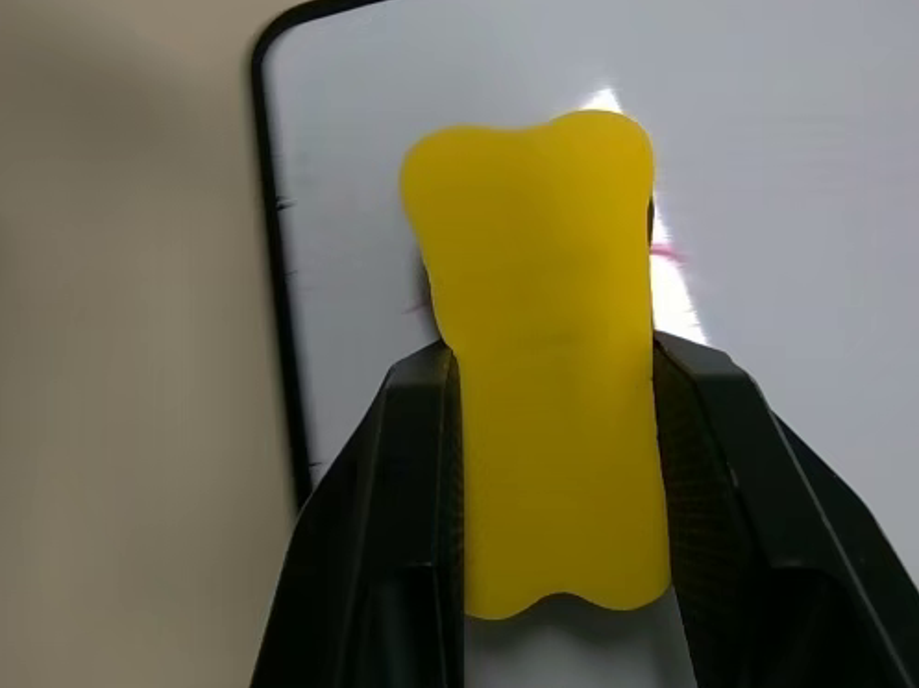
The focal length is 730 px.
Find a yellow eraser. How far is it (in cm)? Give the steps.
Position in the image: (542, 341)
Edge pixels: (523, 127), (557, 594)
Size in pixels = √((557 − 523)² + (594 − 127)²) = 468 px
True size ≈ 6.1 cm
Distance = focal length × true size ÷ size in pixels = 730 × 6.1 ÷ 468 = 9.5 cm
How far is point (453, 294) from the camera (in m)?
0.097
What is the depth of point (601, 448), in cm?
9.1
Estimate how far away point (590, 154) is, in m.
0.099
